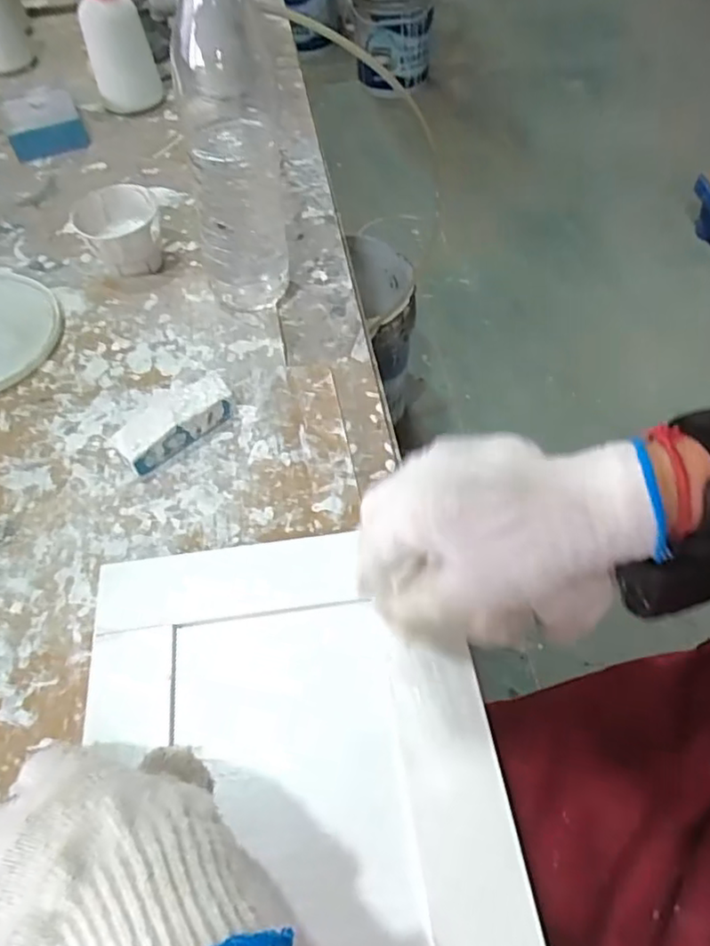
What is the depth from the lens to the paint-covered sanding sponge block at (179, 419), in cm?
38.9
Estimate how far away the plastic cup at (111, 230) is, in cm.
48.6
